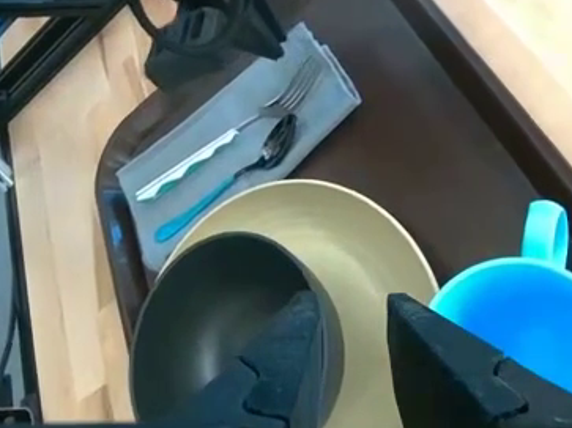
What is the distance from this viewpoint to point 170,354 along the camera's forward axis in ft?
1.174

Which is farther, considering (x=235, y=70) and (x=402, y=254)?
(x=235, y=70)

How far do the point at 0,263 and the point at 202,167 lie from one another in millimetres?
2185

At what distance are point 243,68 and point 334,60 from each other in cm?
10.1

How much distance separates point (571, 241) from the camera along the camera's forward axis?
0.293 m

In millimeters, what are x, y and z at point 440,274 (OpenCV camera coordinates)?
(101, 40, 333)

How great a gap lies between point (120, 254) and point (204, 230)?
12.1 cm

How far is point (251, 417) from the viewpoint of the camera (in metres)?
0.058

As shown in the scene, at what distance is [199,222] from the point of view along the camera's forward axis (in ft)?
1.359

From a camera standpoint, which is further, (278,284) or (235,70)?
(235,70)

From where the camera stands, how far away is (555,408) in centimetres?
5.8

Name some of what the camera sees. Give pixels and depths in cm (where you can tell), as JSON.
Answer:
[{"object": "teal-handled spoon", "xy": [189, 211]}, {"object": "metal fork", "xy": [290, 93], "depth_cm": 44.1}]

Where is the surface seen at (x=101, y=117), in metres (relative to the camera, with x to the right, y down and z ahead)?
(-0.212, -0.112, 0.605)

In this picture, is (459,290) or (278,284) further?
(278,284)

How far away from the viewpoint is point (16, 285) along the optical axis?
1.982 ft

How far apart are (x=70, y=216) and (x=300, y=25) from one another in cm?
32.8

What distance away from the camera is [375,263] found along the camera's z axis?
0.348m

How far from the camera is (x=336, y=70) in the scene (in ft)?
1.396
